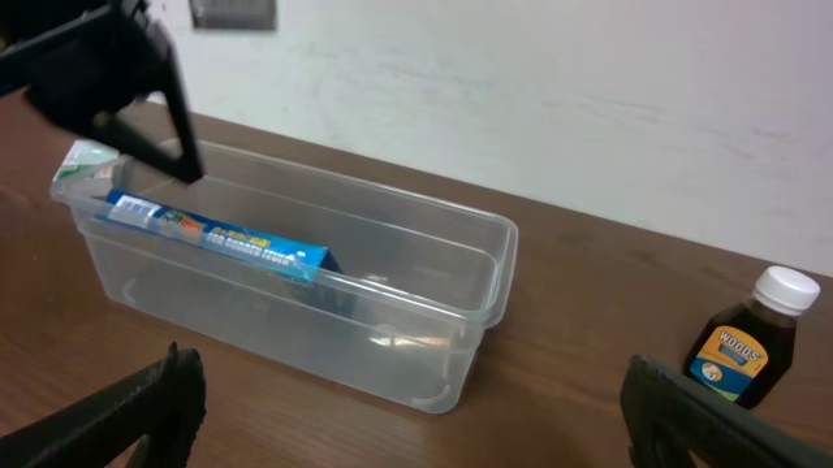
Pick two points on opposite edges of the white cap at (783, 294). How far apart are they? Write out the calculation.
Physical span ~ 2.9 cm
Edges: (775, 309), (796, 272)
Span in pixels = sqrt((796 - 775)**2 + (309 - 272)**2) = 43 px
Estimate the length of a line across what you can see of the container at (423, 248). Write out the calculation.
Physical span ~ 15.2 cm
Edges: (249, 350), (302, 165)
Span in pixels = sqrt((302 - 249)**2 + (350 - 165)**2) = 192 px
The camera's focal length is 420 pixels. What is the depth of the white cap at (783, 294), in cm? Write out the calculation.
Distance from the camera = focal length * physical span / span in pixels = 420 * 2.9 / 43 = 28.3 cm
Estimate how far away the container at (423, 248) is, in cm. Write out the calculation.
Distance from the camera = focal length * physical span / span in pixels = 420 * 15.2 / 192 = 33.2 cm
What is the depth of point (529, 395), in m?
0.304
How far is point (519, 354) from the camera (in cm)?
33.9
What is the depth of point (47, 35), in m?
0.172
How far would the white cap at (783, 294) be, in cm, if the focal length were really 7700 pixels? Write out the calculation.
Distance from the camera = focal length * physical span / span in pixels = 7700 * 2.9 / 43 = 519.3 cm
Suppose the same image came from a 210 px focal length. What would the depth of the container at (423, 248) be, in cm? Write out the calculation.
Distance from the camera = focal length * physical span / span in pixels = 210 * 15.2 / 192 = 16.6 cm
